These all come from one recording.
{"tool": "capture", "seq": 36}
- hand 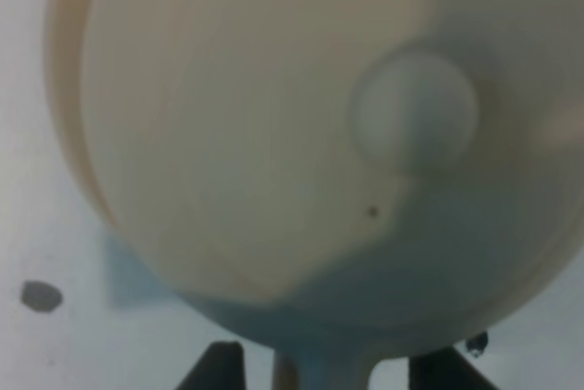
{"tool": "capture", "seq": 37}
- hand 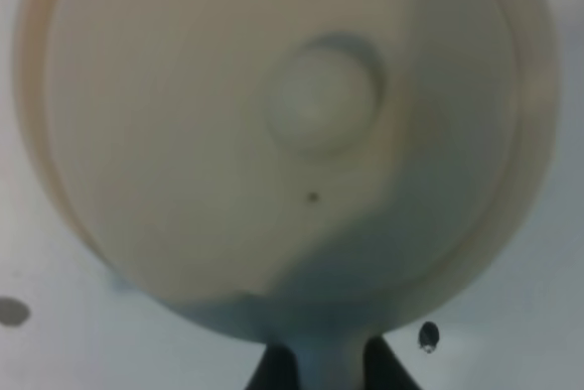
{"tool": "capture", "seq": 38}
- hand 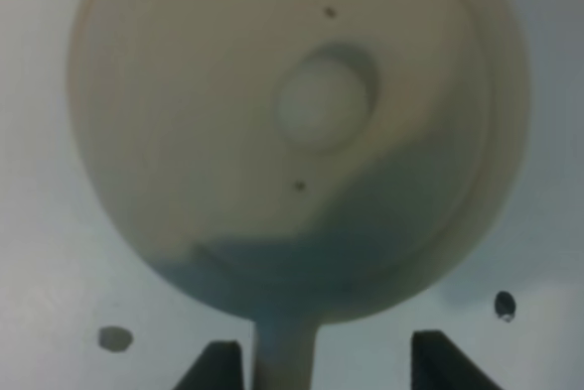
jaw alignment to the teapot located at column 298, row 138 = Left: 1 millimeter / up: 30 millimeters
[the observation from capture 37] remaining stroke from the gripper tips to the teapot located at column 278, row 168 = 47 millimeters
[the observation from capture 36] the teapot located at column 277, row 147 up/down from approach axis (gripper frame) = Up: 49 millimeters
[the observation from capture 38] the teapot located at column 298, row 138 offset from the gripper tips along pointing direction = 54 millimeters
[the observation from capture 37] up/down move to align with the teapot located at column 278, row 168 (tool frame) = Up: 24 millimeters
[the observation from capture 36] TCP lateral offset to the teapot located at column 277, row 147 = Left: 6 millimeters
